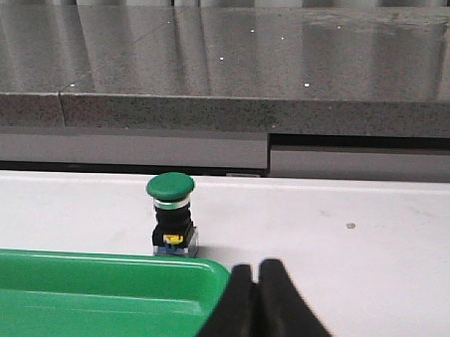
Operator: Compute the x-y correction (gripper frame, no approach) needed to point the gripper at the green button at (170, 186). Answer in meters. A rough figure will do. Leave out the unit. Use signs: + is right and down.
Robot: [-0.07, 0.08]
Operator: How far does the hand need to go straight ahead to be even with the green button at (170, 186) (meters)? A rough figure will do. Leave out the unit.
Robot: 0.26
